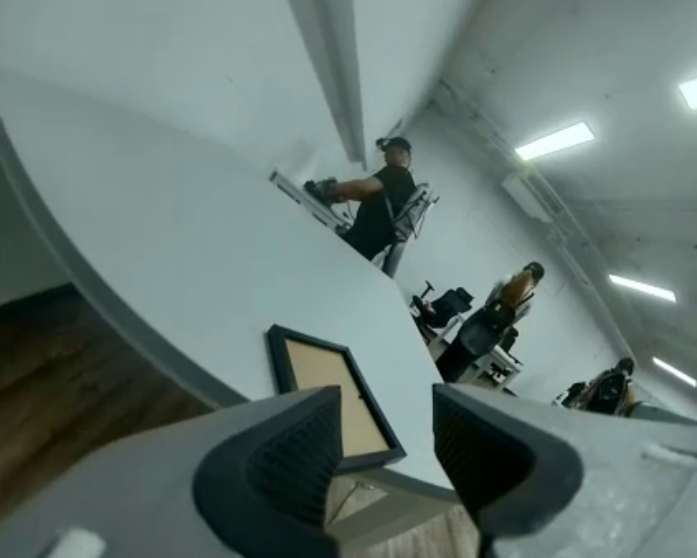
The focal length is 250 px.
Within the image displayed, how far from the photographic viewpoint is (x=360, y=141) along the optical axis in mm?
2199

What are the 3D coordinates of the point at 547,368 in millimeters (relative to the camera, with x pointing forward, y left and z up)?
(4219, -4203, -2049)

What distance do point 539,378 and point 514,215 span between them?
3.65 m

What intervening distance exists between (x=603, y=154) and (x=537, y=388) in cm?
491.6

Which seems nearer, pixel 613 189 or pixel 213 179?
pixel 213 179

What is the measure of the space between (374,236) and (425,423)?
154.4 centimetres

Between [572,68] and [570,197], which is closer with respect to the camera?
[572,68]

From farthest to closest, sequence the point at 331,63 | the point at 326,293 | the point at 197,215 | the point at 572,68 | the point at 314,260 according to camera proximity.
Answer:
1. the point at 572,68
2. the point at 331,63
3. the point at 314,260
4. the point at 326,293
5. the point at 197,215

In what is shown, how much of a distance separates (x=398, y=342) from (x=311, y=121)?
4.791 ft

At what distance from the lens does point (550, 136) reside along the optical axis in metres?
1.72

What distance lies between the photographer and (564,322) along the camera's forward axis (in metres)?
3.92

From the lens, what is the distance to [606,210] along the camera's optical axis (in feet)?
7.50

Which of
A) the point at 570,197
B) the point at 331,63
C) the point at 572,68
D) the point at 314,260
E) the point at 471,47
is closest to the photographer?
the point at 314,260

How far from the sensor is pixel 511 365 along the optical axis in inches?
83.98

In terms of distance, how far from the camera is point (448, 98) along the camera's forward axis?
2.78m

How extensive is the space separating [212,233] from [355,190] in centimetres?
141.7

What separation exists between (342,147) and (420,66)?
1.04m

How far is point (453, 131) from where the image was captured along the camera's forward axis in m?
3.32

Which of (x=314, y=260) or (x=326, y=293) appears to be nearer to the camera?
(x=326, y=293)

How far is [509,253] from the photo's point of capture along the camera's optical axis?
3711mm

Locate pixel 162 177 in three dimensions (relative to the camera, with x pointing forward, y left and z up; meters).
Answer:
(0.348, 0.308, 0.158)

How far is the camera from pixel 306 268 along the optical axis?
0.51 meters

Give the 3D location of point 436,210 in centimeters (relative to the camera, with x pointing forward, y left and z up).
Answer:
(364.8, -137.8, 108.2)
